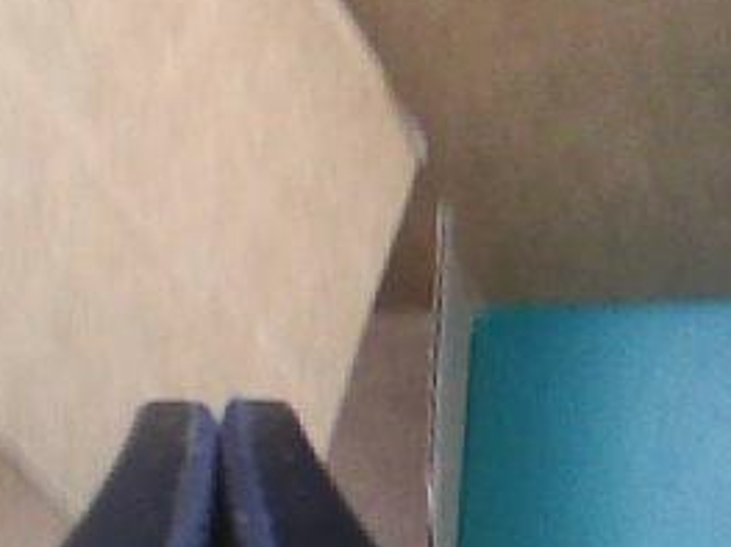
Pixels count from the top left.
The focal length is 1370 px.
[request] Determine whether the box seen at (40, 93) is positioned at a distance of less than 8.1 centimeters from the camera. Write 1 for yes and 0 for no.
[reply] 0
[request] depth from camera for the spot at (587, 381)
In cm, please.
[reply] I'd estimate 31.9 centimeters.
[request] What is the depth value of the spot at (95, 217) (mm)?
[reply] 194 millimeters.
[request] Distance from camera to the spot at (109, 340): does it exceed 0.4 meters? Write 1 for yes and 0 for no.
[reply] 0
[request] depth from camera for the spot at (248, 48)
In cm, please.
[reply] About 22.9 centimeters from the camera.
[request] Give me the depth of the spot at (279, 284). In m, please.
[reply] It's roughly 0.241 meters from the lens.
